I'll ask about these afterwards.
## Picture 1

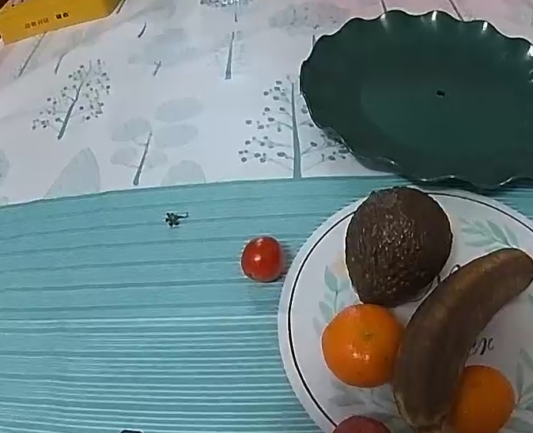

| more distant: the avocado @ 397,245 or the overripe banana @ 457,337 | avocado |
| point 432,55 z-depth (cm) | 43.2 |
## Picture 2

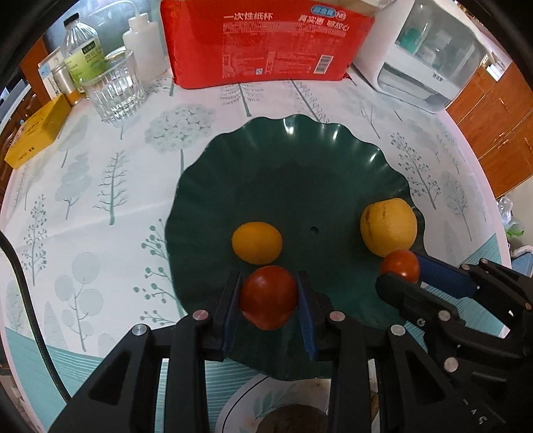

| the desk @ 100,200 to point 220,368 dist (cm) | 20.4 |
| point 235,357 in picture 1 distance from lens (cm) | 27.8 |
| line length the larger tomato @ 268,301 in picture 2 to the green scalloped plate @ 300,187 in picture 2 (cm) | 11.7 |
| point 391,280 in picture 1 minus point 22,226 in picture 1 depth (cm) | -11.7 |
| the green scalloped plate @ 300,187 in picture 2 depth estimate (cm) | 18.6 |
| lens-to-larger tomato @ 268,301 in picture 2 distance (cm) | 10.2 |
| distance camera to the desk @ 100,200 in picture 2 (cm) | 16.7 |
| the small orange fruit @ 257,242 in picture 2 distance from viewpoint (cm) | 14.1 |
